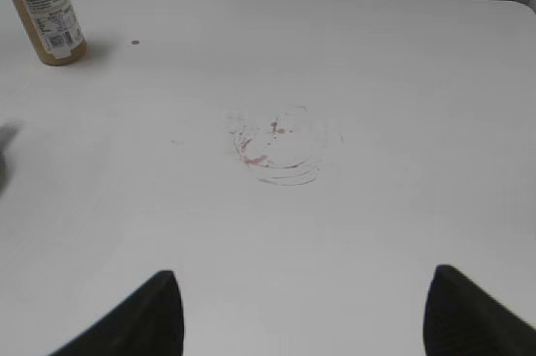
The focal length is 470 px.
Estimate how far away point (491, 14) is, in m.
0.603
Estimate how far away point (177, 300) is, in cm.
11.5
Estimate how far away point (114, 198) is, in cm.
39.6
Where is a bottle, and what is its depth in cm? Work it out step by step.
Location: (46, 13)
Edge pixels: (28, 33), (73, 13)
Size in pixels = √((73 - 28)² + (33 - 13)²) = 49 px
Real size ≈ 4.8 cm
Distance from the camera = focal length × real size / size in pixels = 470 × 4.8 / 49 = 46.0 cm
